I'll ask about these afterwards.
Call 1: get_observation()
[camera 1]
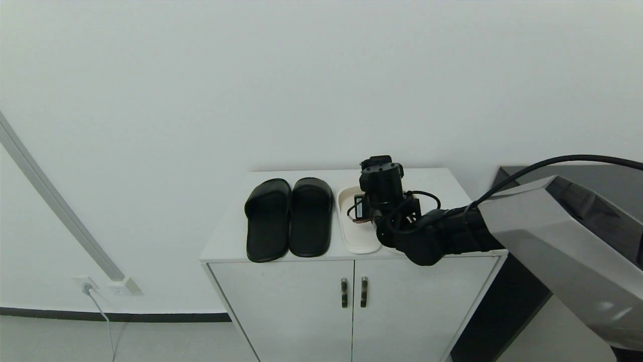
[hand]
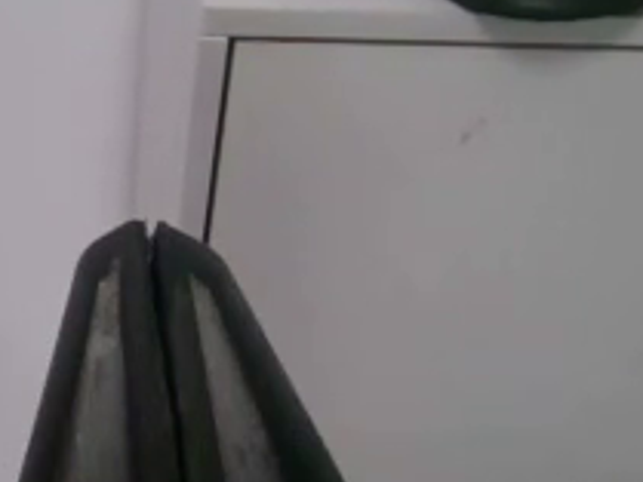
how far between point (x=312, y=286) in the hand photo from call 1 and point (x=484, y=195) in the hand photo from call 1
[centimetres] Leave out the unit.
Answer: 6.6
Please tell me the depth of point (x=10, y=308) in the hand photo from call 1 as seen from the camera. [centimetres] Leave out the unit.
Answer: 70.0
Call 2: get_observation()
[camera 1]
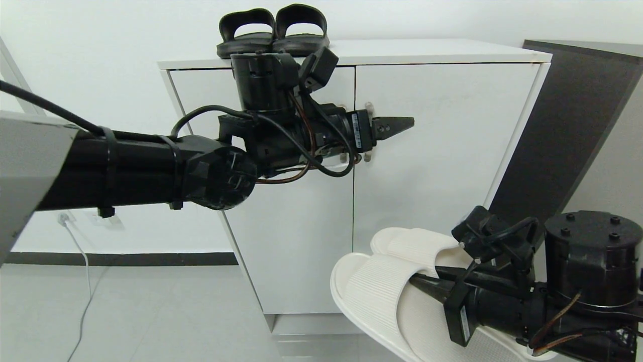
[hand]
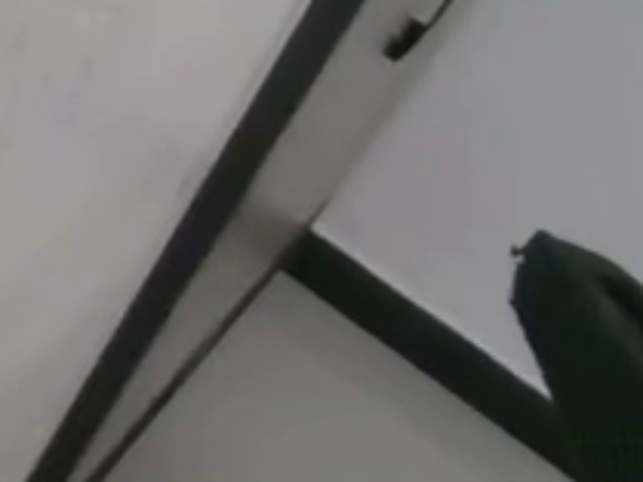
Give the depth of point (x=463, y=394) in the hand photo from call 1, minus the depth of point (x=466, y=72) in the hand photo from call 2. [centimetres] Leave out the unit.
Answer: -86.8
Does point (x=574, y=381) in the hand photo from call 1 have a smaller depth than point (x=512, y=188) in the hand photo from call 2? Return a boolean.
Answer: True
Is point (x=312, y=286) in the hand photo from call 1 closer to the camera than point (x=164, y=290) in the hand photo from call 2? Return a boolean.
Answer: True
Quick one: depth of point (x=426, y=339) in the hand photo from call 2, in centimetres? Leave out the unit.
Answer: 131.2
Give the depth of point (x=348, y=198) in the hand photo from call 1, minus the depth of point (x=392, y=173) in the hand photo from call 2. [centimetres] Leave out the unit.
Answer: -100.9
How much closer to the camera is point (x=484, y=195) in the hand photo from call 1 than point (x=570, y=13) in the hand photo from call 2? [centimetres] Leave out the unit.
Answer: 88.3
